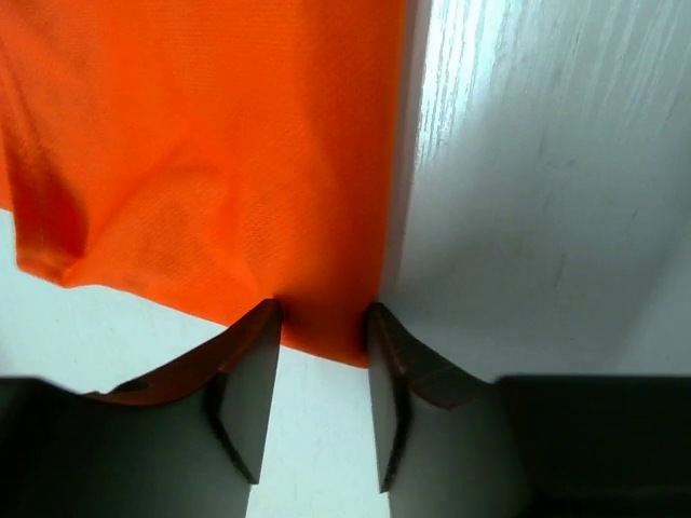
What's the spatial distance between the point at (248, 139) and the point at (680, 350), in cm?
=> 13.0 cm
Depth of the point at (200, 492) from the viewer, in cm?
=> 7.3 cm
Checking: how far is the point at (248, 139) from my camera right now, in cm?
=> 12.8 cm
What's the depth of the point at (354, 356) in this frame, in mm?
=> 151 mm
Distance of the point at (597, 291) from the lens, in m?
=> 0.109 m
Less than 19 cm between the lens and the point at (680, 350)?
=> Yes
